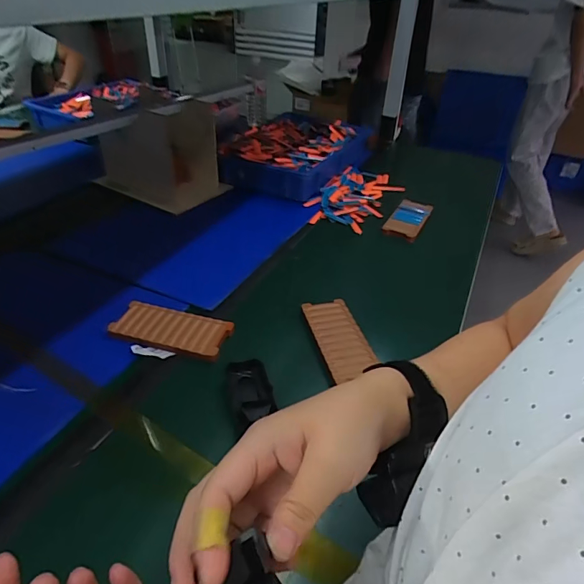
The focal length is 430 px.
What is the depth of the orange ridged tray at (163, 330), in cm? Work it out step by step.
Edges: (111, 322), (221, 347)
Physical size ≈ 16.9 cm
Apparent size = √((221 − 111)² + (347 − 322)²) = 113 px
Depth = focal length × physical size ÷ apparent size = 430 × 16.9 ÷ 113 = 64.3 cm
